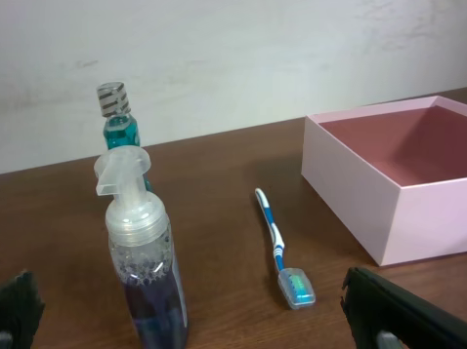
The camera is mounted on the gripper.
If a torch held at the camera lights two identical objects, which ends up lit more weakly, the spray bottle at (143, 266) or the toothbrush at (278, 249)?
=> the toothbrush
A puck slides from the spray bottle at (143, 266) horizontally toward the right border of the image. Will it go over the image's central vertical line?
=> yes
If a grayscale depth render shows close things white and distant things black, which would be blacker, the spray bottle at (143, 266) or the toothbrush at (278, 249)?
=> the toothbrush
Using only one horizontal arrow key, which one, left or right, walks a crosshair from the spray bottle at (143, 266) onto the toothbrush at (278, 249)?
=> right
